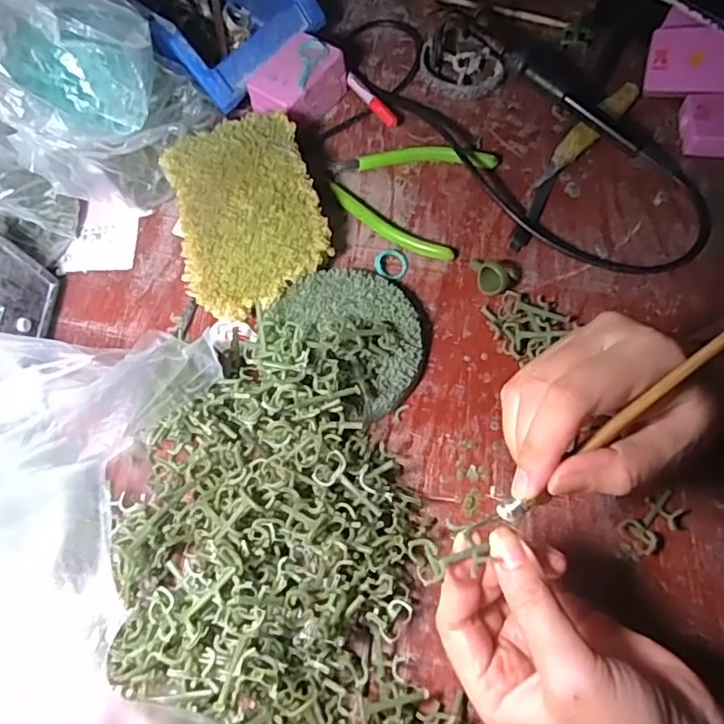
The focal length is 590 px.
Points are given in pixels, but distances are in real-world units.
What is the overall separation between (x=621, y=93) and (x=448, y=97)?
0.132m

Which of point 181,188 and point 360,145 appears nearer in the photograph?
point 181,188

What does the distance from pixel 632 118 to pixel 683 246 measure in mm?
118

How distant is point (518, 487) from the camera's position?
255 mm

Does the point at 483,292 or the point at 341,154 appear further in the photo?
the point at 341,154

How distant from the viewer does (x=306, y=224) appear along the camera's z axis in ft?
1.274

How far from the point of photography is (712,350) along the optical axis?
24.2cm

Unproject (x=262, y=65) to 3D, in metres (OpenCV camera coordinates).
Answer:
(-0.076, -0.227, 0.450)

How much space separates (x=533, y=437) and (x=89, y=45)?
0.350 metres

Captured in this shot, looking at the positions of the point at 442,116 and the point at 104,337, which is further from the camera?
the point at 442,116

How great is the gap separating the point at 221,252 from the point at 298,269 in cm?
5.1

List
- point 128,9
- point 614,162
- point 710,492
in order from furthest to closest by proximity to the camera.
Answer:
point 614,162 > point 128,9 > point 710,492

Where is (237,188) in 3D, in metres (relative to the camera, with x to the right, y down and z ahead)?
(-0.083, -0.115, 0.390)

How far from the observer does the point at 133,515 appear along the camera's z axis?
0.321 meters

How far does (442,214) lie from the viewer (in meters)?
0.429

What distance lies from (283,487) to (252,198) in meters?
0.192

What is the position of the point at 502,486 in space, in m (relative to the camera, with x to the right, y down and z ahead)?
(0.084, 0.074, 0.349)

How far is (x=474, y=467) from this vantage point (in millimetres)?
354

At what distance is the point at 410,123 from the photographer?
18.21 inches

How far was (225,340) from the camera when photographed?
0.396 m

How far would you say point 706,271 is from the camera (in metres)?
0.395

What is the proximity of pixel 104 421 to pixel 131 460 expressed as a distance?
7.9 cm

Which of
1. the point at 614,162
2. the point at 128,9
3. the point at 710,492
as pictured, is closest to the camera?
the point at 710,492
